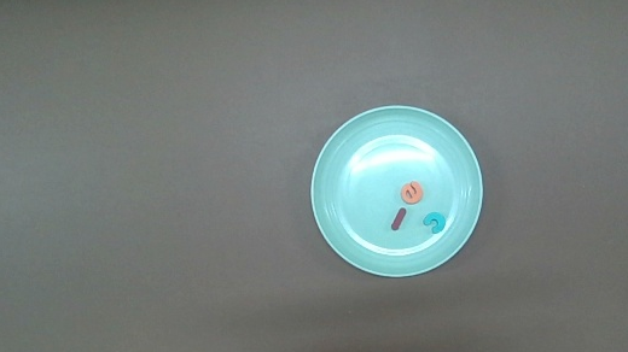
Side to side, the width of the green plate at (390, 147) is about 20 centimetres.
